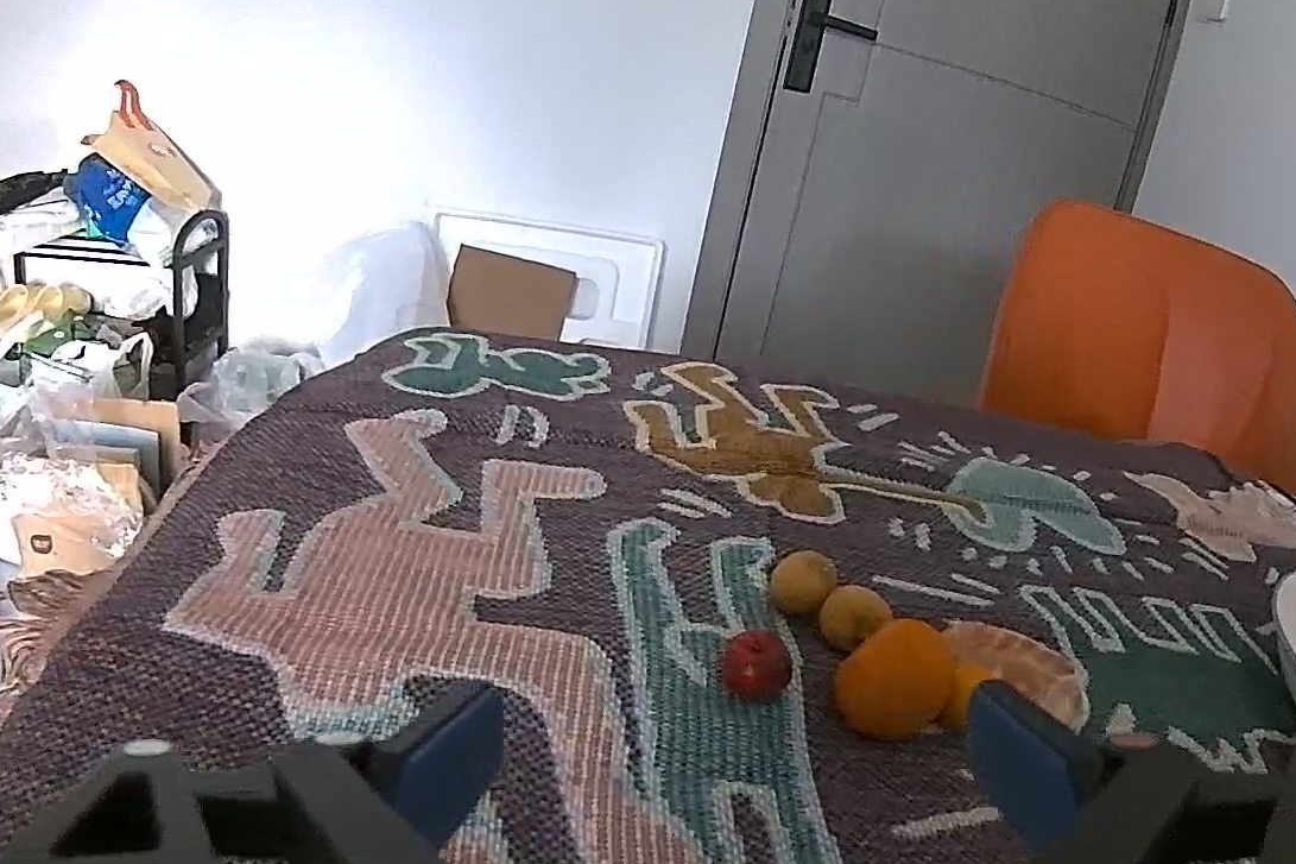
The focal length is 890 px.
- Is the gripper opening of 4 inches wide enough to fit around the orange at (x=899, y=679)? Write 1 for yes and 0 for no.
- 1
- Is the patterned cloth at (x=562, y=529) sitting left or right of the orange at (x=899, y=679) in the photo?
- left
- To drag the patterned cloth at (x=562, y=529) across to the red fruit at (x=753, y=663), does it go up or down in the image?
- down
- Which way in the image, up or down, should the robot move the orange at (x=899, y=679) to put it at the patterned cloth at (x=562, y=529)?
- up
